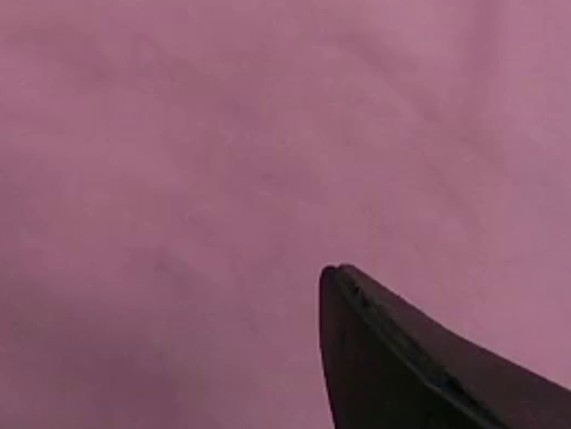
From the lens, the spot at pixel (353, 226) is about 8.8 inches away.
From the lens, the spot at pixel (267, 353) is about 8.5 inches away.
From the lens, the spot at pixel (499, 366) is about 4.0 inches away.
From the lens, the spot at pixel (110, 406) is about 7.8 inches away.
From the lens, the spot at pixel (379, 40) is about 8.9 inches away.
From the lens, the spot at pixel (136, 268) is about 7.9 inches away.
